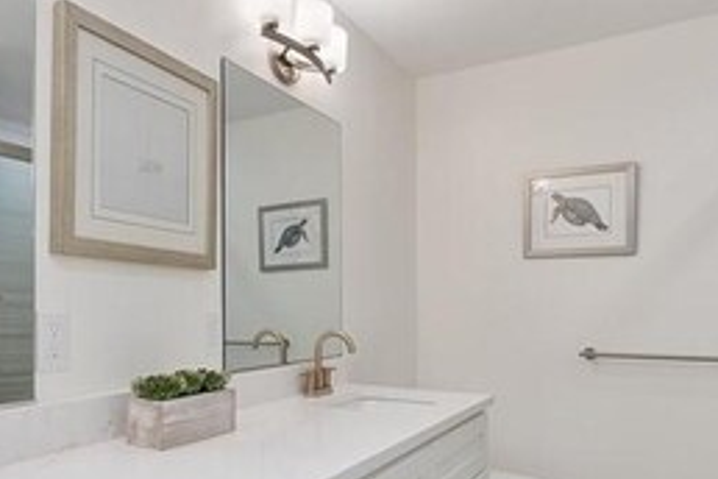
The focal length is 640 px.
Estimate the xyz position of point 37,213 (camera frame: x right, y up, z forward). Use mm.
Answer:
(-635, 50, 1153)

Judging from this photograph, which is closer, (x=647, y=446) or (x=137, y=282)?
(x=137, y=282)

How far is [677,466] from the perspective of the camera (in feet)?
8.63

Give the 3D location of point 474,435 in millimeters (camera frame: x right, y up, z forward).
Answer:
(311, -589, 1917)

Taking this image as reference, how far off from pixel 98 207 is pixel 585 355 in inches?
84.1

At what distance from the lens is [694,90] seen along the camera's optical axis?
276cm

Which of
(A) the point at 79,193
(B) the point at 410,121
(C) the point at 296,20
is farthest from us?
(B) the point at 410,121

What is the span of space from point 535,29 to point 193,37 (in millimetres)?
1597

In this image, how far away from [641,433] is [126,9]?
7.95 ft

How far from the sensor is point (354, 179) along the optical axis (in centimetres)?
253

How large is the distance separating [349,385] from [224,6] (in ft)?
4.42

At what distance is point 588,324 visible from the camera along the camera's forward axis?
9.20 feet

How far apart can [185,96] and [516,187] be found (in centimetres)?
176

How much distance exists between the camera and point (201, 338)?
1.61m

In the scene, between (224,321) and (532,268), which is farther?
(532,268)

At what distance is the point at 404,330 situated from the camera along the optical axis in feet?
9.66

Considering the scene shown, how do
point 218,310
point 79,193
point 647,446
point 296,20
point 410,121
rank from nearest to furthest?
point 79,193 → point 218,310 → point 296,20 → point 647,446 → point 410,121

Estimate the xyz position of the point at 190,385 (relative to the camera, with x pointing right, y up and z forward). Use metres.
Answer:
(-0.38, -0.33, 1.33)

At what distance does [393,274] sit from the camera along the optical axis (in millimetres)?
2859

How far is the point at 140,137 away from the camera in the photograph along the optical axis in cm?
144

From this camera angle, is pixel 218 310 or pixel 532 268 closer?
pixel 218 310

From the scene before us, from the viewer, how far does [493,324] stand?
2.95m

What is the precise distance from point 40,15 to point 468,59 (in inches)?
85.1
